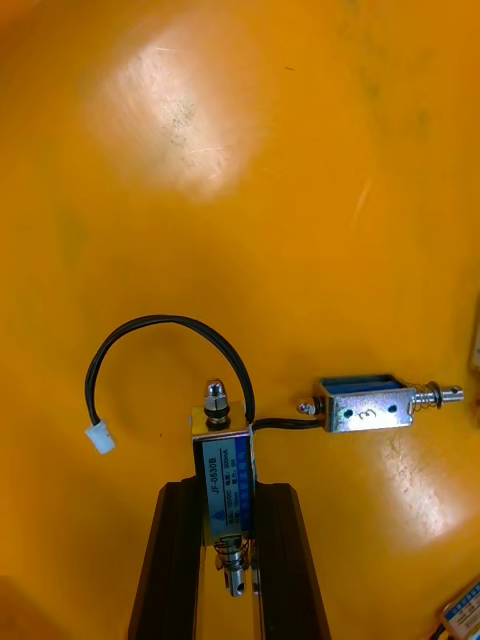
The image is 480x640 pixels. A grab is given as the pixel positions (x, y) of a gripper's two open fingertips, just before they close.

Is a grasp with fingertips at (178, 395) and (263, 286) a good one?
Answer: Yes

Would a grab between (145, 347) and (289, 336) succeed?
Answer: No

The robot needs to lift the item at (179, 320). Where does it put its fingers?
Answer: [[191, 373], [238, 304]]

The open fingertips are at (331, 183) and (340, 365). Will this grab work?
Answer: No

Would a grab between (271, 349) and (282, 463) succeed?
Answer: No

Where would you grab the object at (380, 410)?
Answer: [[367, 343], [372, 440]]

